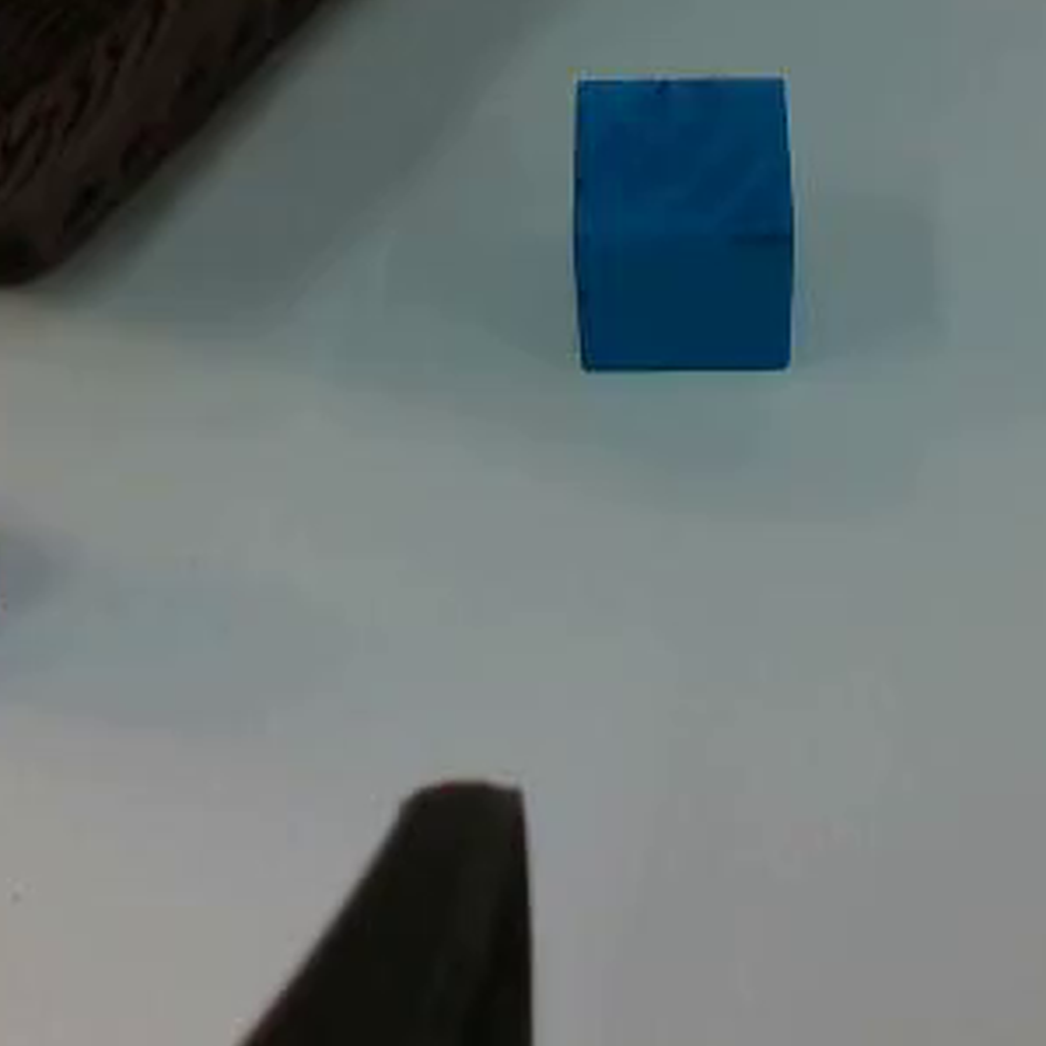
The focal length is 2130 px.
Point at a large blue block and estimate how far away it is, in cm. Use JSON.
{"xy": [683, 225], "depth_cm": 46.8}
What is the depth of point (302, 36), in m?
0.59
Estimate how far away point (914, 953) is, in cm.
41.0
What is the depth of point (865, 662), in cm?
45.2
